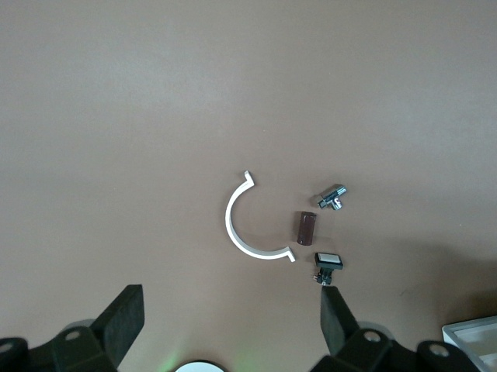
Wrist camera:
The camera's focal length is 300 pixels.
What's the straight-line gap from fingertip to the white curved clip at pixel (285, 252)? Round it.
Around 44 centimetres.
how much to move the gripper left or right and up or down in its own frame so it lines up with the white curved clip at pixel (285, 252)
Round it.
8 centimetres right, then 10 centimetres down.
